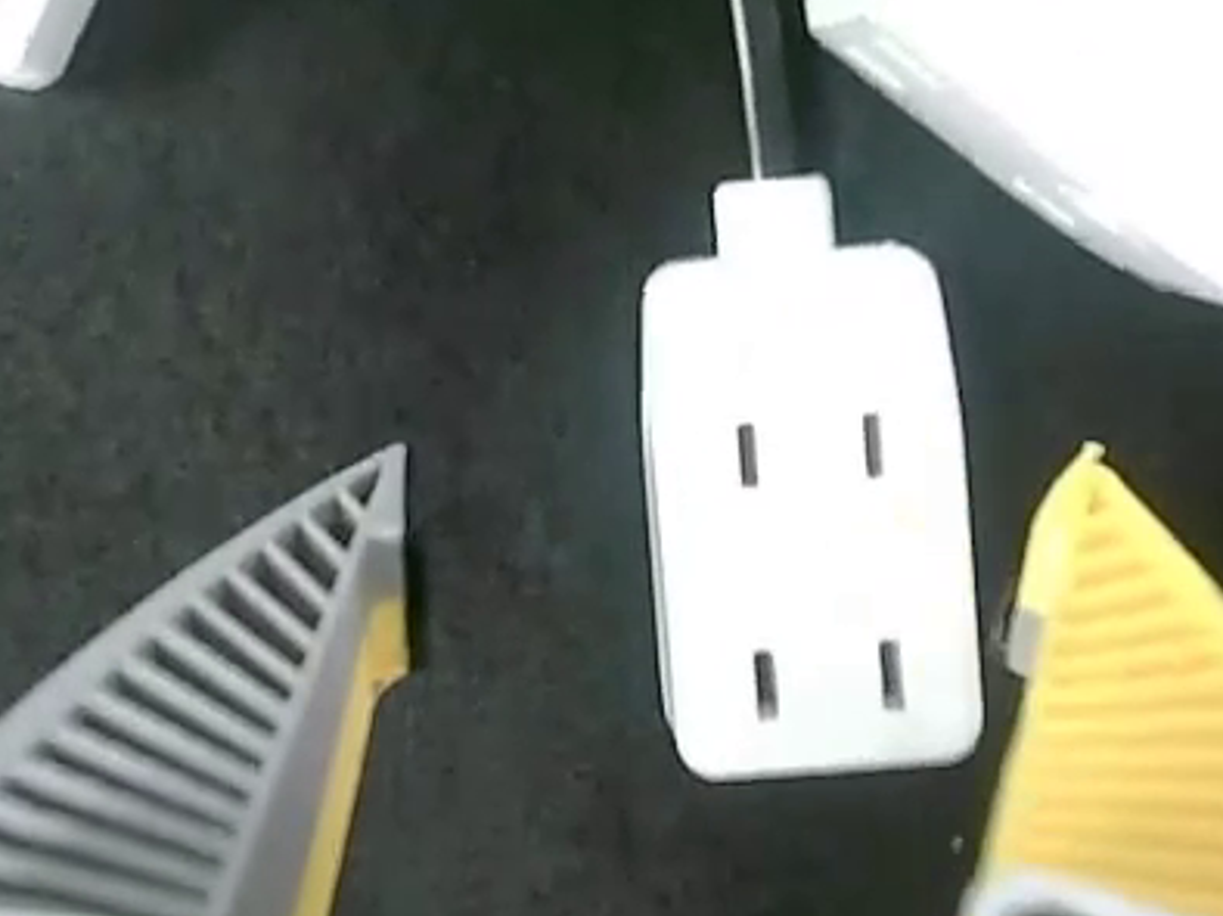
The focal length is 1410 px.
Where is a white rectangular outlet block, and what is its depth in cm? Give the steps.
Location: (808, 541)
Edges: (784, 181), (828, 776)
Size in the image = √((828 − 784)² + (776 − 181)²) = 597 px
Actual size ≈ 5.3 cm
Depth = focal length × actual size / size in the image = 1410 × 5.3 / 597 = 12.5 cm
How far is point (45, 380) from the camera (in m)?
0.153
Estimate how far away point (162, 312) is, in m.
0.152
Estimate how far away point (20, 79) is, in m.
0.141
